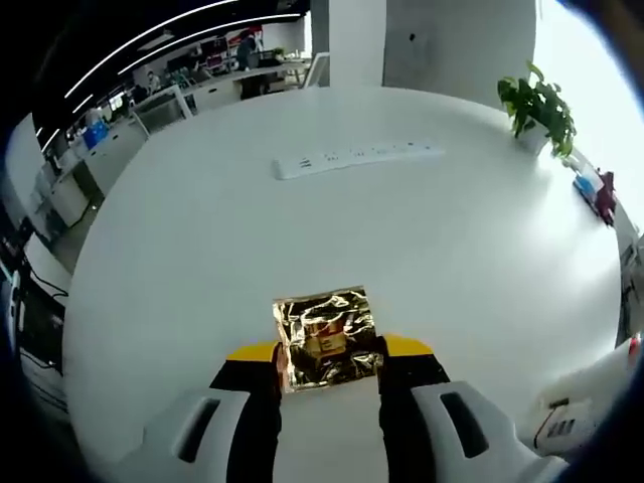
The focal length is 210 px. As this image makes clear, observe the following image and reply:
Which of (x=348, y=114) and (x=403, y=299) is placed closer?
(x=403, y=299)

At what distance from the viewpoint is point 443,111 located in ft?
1.810

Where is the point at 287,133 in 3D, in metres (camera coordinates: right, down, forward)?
(-0.077, -0.213, 0.377)

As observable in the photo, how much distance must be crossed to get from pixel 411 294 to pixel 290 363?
11.6 centimetres

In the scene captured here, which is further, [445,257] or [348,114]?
[348,114]

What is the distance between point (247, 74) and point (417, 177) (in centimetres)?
218.8

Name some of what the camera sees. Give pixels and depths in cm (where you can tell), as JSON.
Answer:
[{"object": "potted plant", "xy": [540, 109]}, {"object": "printed label", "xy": [575, 413]}, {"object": "crinkled gold foil packet", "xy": [327, 337], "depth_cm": 11.4}, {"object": "white power strip", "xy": [357, 159], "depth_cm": 30.4}, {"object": "white round table", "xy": [423, 262], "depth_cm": 19.1}]

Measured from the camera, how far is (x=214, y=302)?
16.8 centimetres

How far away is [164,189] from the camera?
0.939 feet

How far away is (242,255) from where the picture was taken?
0.199 metres

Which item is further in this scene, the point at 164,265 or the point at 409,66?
the point at 409,66

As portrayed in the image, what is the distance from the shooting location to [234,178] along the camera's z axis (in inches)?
11.19

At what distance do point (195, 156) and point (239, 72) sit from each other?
91.21 inches

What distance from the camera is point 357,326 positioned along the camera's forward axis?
0.120 metres

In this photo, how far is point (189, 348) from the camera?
13.9cm

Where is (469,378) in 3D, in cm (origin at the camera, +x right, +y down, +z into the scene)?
(11.7, 11.3, 11.7)

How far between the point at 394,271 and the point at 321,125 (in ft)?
1.151

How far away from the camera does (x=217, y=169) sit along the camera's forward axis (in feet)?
1.005
